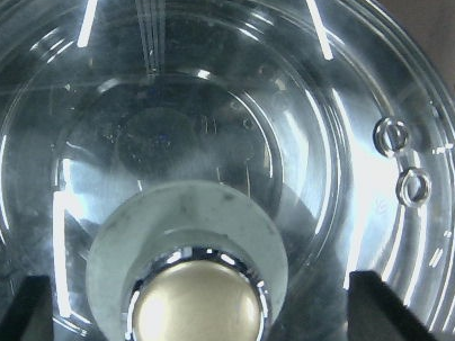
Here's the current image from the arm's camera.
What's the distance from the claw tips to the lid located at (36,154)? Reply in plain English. approx 11cm
